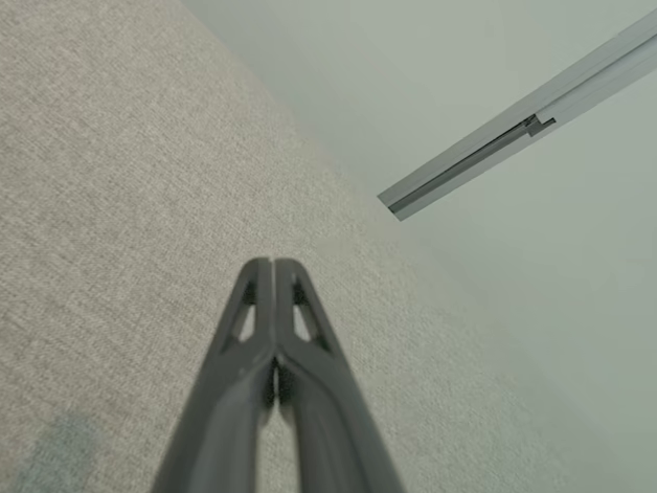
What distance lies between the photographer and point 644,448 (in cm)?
107.0

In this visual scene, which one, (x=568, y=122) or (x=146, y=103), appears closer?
(x=146, y=103)

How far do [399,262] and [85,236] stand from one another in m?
0.26

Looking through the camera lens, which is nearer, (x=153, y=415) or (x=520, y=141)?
(x=153, y=415)

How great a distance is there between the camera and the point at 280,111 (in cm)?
38.0

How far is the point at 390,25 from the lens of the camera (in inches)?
24.56

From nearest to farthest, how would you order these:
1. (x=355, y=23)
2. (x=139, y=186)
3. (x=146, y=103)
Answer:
(x=139, y=186)
(x=146, y=103)
(x=355, y=23)

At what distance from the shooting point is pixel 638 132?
27.61 inches

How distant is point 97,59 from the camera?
228 millimetres

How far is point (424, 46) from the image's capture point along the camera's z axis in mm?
639

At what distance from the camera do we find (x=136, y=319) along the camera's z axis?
0.562ft

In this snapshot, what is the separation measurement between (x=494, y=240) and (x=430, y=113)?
243 millimetres

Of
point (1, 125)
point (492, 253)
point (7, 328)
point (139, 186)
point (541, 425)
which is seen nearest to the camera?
point (7, 328)

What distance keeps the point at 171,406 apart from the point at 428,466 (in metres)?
0.15

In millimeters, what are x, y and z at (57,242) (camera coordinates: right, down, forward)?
(-90, -1, 162)

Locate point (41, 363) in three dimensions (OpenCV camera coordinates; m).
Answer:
(-0.082, 0.034, 0.140)

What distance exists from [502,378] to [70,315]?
1.188 ft

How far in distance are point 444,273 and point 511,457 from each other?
0.16 metres

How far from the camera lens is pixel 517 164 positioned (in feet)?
2.45

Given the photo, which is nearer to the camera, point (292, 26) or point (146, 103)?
point (146, 103)

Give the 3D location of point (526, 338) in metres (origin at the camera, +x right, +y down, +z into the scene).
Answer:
(0.349, 0.163, 0.941)

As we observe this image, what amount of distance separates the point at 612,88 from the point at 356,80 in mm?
323

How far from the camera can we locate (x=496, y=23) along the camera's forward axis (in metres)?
0.62
